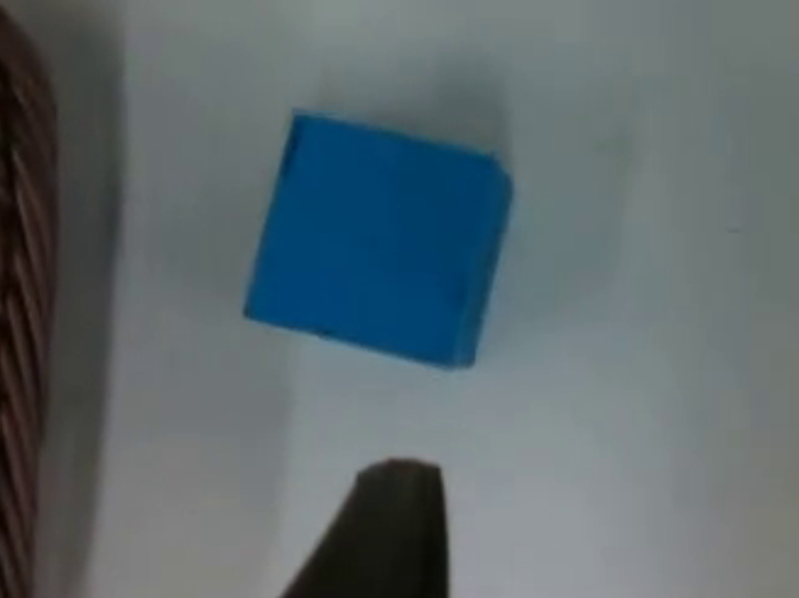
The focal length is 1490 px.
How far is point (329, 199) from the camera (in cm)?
34.7
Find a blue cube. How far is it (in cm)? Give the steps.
Position in the image: (386, 219)
Endpoints: (357, 343), (408, 136)
Apparent size = √((408 - 357)² + (343 - 136)²) = 213 px
True size ≈ 4.9 cm
Distance from the camera = focal length · true size / apparent size = 1490 · 4.9 / 213 = 34.3 cm
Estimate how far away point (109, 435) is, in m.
0.392
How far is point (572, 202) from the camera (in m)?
0.392
